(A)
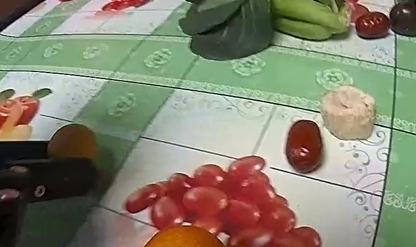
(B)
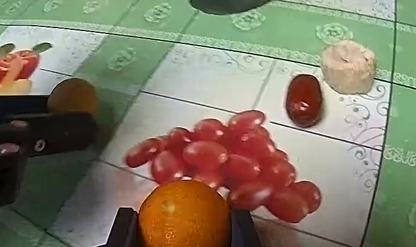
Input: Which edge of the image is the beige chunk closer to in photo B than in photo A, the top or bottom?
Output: Top
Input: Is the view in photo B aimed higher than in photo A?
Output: No
